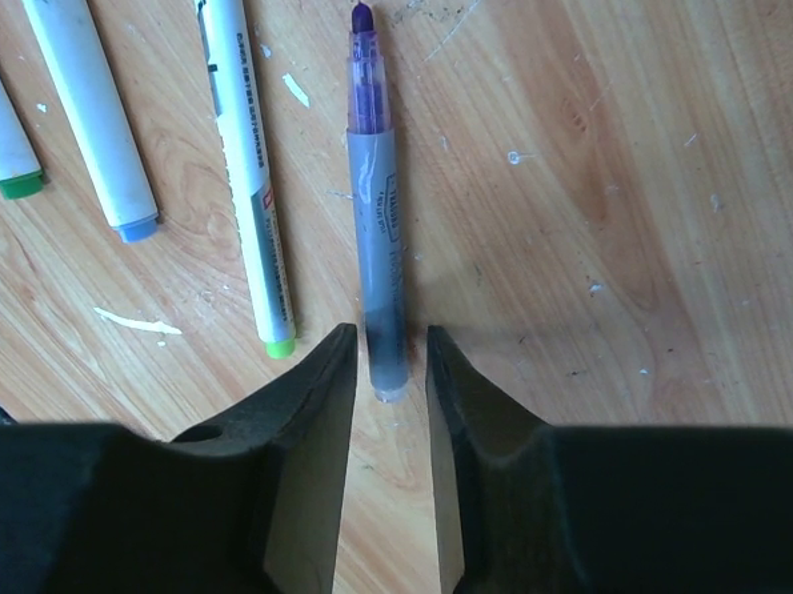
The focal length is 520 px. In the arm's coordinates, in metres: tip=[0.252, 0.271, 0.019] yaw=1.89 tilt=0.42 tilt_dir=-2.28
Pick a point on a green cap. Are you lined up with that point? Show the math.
Green cap: at (281, 348)
Going straight down, the gripper lands at: (390, 339)
Gap right in the image: about -0.033 m
Gap up in the image: about -0.007 m
Image right, in the arm's axes = (cos(yaw), sin(yaw)) = (cos(1.89), sin(1.89)) = (-0.314, 0.949)
Image up, in the arm's axes = (-sin(yaw), cos(yaw)) = (-0.949, -0.314)
Move = gap right * image right + gap up * image up = -0.033 * (-0.314, 0.949) + (-0.007) * (-0.949, -0.314) = (0.017, -0.029) m
Goal = tip + move = (0.252, 0.271) + (0.017, -0.029) = (0.269, 0.242) m
Distance to move = sqrt(0.017^2 + (-0.029)^2) = 0.034 m
Lined up (within 0.02 m)? 0.034 >= 0.02, so no
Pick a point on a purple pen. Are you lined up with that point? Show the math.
Purple pen: at (373, 200)
Going straight down, the gripper lands at: (390, 339)
Gap right in the image: about -0.001 m
Gap up in the image: about 0.045 m
Image right, in the arm's axes = (cos(yaw), sin(yaw)) = (cos(1.89), sin(1.89)) = (-0.314, 0.949)
Image up, in the arm's axes = (-sin(yaw), cos(yaw)) = (-0.949, -0.314)
Move = gap right * image right + gap up * image up = -0.001 * (-0.314, 0.949) + 0.045 * (-0.949, -0.314) = (-0.042, -0.015) m
Goal = tip + move = (0.252, 0.271) + (-0.042, -0.015) = (0.210, 0.256) m
Distance to move = sqrt((-0.042)^2 + (-0.015)^2) = 0.045 m
Lined up (within 0.02 m)? 0.045 >= 0.02, so no
